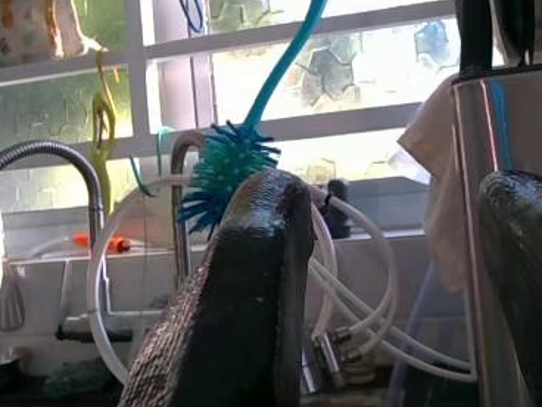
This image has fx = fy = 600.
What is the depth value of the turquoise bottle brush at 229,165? Approximately 43.5 centimeters
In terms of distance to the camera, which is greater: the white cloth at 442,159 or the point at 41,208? The point at 41,208
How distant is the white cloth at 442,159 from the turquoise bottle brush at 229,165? Approximately 16.2 centimeters
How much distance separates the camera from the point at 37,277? Approximately 70.9 centimeters
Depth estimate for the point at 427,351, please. Approximately 49.9 centimeters
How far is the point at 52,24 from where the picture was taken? Approximately 71.0 centimeters
